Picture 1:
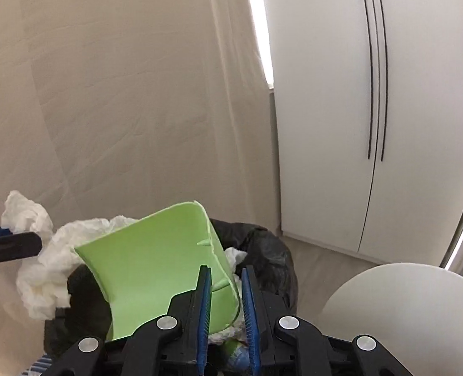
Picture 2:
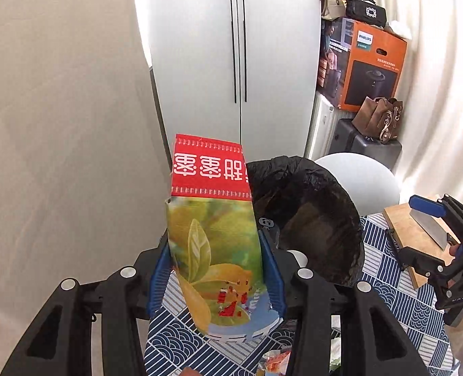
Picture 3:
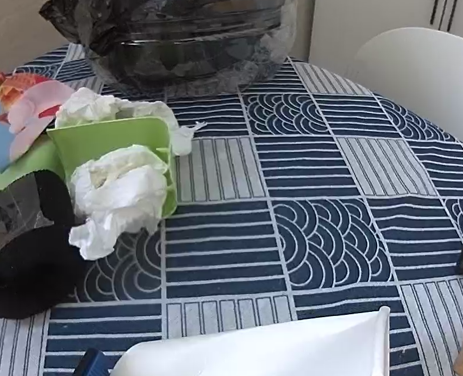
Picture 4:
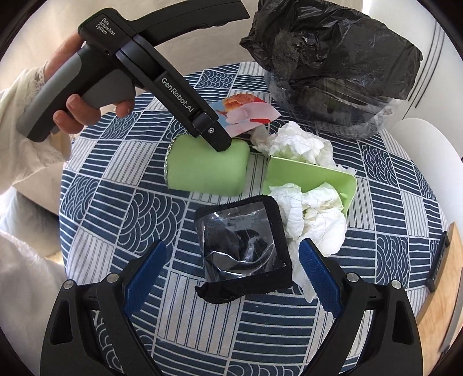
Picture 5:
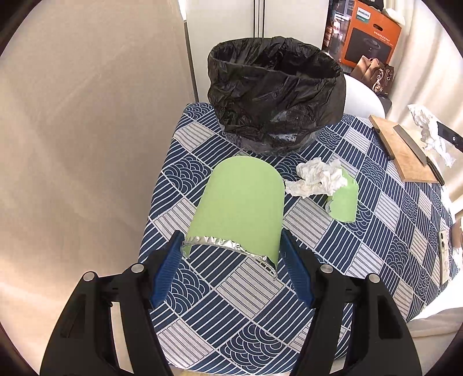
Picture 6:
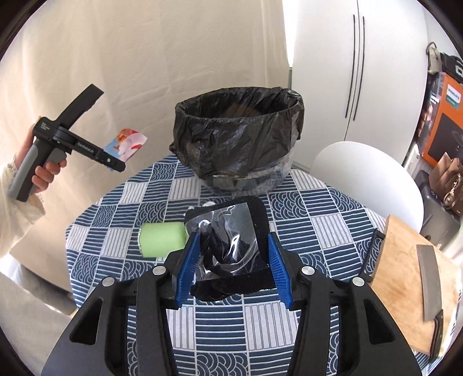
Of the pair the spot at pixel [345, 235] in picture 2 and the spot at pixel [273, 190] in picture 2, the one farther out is the spot at pixel [273, 190] in picture 2.
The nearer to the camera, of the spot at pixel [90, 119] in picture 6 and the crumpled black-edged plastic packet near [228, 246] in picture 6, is the crumpled black-edged plastic packet near [228, 246] in picture 6.
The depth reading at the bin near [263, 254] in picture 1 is 24.1 cm.
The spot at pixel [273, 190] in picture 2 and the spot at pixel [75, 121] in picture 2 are 48.3 cm apart.
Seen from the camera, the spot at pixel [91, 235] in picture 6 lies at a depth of 32.4 cm.
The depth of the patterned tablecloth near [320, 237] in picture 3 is 23.2 cm.
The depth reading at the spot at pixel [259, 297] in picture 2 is 9.8 cm.
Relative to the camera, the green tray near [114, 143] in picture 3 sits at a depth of 23.6 cm.
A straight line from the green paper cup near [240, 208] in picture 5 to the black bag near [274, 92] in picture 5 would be 16.9 cm long.
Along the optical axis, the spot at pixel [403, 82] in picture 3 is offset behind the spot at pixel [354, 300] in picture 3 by 25.2 cm.
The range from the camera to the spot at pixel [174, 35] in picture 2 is 86.2 cm.
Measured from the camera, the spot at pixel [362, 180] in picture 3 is 27.4 cm away.
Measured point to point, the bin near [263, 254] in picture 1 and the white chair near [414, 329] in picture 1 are 32.4 cm apart.
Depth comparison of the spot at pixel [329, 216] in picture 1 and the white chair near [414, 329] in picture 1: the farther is the spot at pixel [329, 216] in picture 1.
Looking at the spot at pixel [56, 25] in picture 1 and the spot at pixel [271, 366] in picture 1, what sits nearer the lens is the spot at pixel [271, 366] in picture 1.
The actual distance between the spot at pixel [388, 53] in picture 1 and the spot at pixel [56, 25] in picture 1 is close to 106.4 cm.
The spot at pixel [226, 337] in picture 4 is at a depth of 12.0 cm.
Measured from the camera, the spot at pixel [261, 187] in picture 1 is 123.8 cm away.
